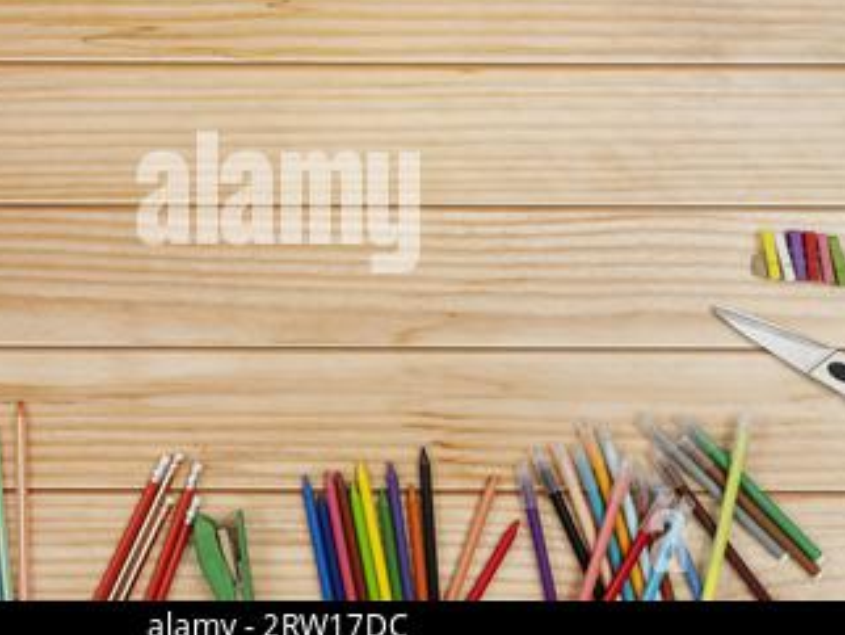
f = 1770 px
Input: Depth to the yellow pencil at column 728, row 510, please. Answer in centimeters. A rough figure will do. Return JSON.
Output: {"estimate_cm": 144}
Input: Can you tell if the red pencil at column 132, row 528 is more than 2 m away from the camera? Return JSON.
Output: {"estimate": false}
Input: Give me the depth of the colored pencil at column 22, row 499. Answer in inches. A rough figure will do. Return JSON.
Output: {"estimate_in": 58}
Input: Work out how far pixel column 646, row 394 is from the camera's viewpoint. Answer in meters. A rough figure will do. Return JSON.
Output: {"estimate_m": 1.49}
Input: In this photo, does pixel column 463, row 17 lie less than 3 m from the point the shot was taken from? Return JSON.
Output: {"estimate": true}
